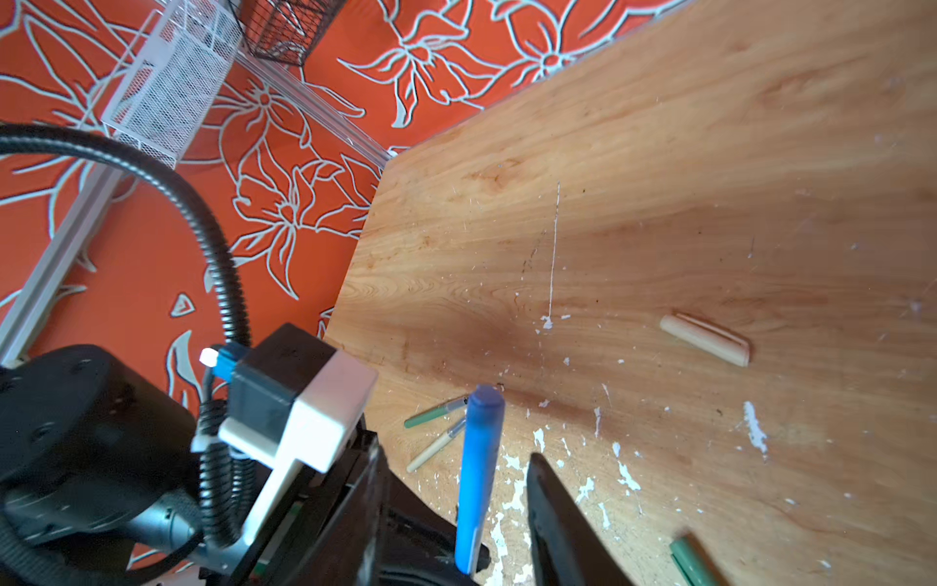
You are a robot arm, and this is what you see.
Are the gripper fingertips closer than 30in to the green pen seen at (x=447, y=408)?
Yep.
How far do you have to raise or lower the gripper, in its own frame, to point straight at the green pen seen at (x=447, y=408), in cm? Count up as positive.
-21.7
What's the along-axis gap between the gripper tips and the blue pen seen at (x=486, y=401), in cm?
1.3
